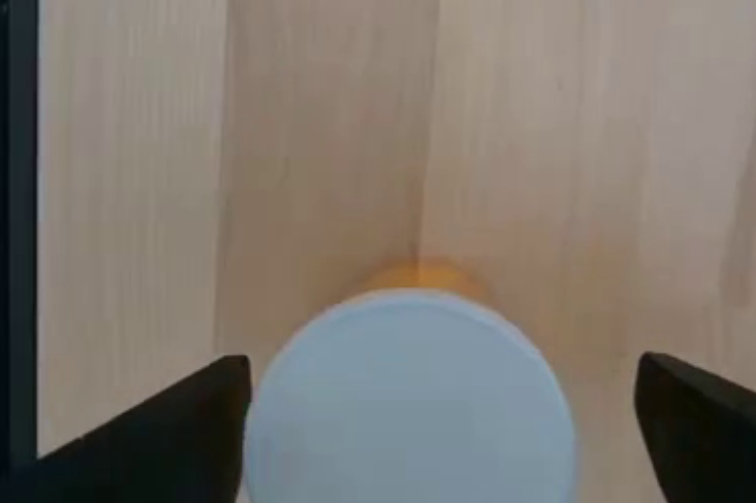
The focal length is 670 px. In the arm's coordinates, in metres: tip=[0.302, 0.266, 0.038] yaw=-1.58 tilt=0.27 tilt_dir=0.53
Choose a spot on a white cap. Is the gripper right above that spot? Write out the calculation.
White cap: at (411, 430)
Going straight down, the gripper lands at: (442, 376)
Gap right in the picture: about -0.003 m
Gap up in the picture: about 0.000 m
Picture right, in the arm's axes = (cos(yaw), sin(yaw)) = (cos(-1.58), sin(-1.58)) = (-0.009, -1.000)
Picture up, in the arm's axes = (-sin(yaw), cos(yaw)) = (1.000, -0.009)
Move = gap right * picture right + gap up * picture up = -0.003 * (-0.009, -1.000) + 0.000 * (1.000, -0.009) = (0.000, 0.003) m
New position = tip + move = (0.302, 0.266) + (0.000, 0.003) = (0.302, 0.269) m
Distance to move = sqrt(0.000^2 + 0.003^2) = 0.003 m
Lined up (within 0.02 m)? 0.003 < 0.02, so yes
